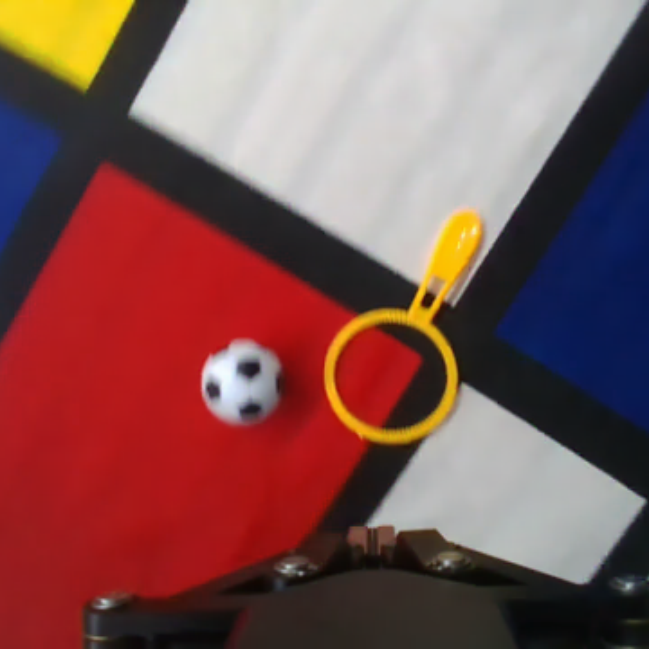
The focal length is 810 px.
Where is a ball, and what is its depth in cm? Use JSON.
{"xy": [240, 383], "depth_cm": 34.0}
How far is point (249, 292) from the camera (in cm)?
36.6
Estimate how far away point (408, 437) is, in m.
0.366
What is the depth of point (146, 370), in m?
0.375
